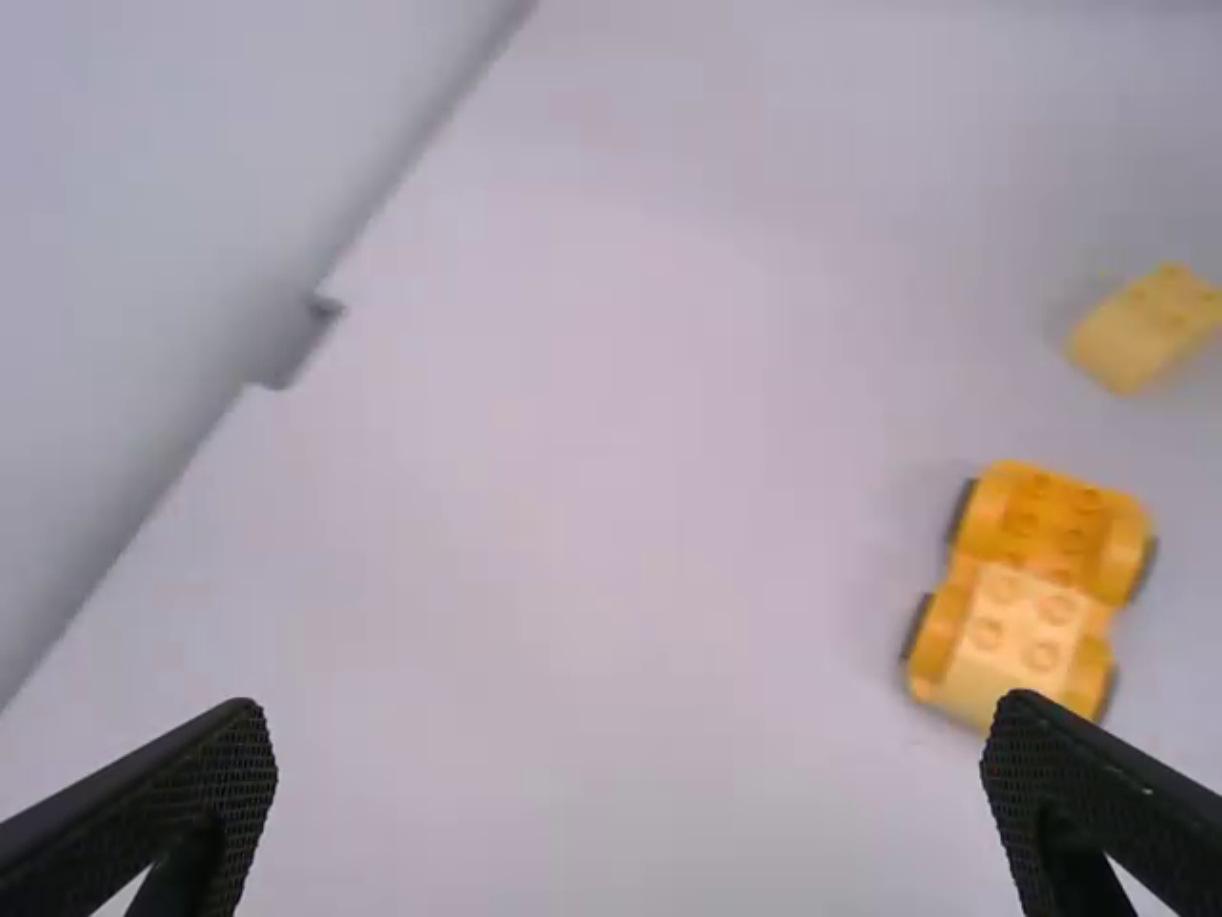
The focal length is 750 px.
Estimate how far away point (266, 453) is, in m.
0.411
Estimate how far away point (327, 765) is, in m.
0.319
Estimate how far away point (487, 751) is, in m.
0.302
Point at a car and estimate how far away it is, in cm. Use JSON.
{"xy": [1054, 553], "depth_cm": 25.6}
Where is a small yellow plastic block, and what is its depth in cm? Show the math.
Location: (1142, 329)
Endpoints: (1120, 291), (1174, 363)
Size in pixels = √((1174 − 1120)² + (363 − 291)²) = 90 px
Real size ≈ 3.4 cm
Depth = focal length × real size / size in pixels = 750 × 3.4 / 90 = 28.3 cm
